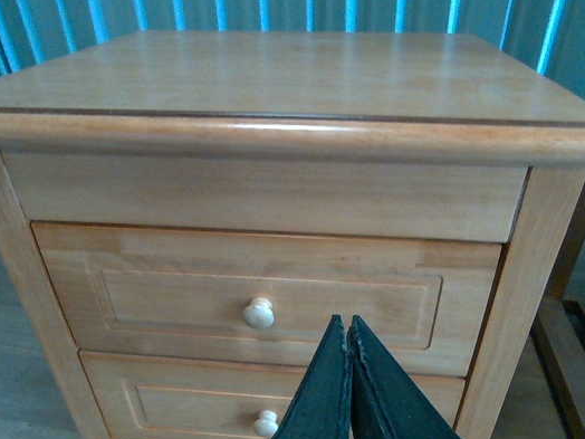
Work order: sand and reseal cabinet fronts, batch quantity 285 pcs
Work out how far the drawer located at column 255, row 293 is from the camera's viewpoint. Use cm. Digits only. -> 36.1
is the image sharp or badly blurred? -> Fairly sharp, no bad blur
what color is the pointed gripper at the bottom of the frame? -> Dark teal, almost black
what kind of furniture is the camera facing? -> It's facing a light wooden cabinet with a flat top and drawers.
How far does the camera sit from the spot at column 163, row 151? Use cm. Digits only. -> 29.3
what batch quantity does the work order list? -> The work order lists a batch quantity of 285 pcs.
